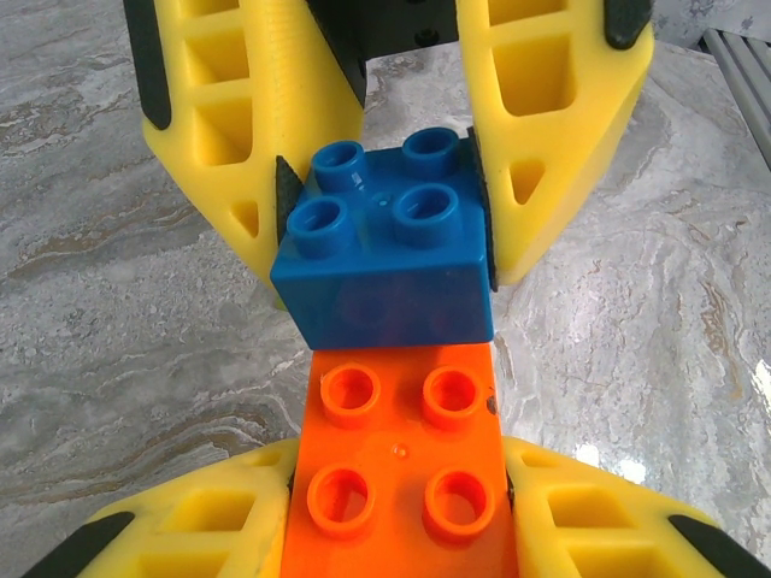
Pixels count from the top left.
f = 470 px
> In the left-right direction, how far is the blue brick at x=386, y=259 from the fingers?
left 2mm
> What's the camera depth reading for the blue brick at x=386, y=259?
66mm
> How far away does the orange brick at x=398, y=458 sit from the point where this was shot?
70mm
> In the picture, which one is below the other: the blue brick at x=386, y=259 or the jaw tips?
the jaw tips
